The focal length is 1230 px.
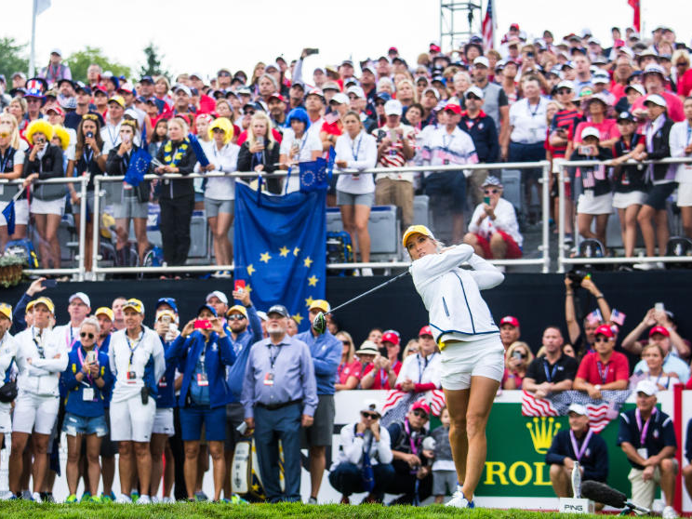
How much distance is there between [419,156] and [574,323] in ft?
10.3

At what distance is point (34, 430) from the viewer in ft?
46.0

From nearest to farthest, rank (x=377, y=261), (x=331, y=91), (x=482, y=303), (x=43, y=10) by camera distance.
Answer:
(x=482, y=303) < (x=377, y=261) < (x=331, y=91) < (x=43, y=10)

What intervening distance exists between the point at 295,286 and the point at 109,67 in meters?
62.7

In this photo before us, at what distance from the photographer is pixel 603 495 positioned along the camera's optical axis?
1057 centimetres

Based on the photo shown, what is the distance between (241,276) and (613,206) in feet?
16.4

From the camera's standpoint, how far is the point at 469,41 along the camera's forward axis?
27.7 metres

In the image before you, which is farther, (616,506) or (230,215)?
(230,215)

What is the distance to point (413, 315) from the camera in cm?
1646

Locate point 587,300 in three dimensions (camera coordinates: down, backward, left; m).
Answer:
(0.53, -15.71, -3.07)

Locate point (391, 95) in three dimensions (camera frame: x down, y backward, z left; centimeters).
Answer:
(-279, -2086, -76)

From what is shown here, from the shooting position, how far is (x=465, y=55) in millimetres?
24745

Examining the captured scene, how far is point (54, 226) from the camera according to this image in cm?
1741

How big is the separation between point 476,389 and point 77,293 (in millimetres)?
7770

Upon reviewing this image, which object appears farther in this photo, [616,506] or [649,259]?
[649,259]

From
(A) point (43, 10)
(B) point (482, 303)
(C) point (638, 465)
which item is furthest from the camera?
(A) point (43, 10)

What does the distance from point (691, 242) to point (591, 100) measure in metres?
2.40

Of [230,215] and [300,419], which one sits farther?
[230,215]

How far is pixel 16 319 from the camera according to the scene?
16.1 metres

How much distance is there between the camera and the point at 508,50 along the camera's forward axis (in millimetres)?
25558

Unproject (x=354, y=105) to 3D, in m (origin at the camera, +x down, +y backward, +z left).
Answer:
(-2.33, -18.58, -0.13)

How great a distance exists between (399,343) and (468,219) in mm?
1878

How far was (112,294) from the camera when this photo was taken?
17123 millimetres
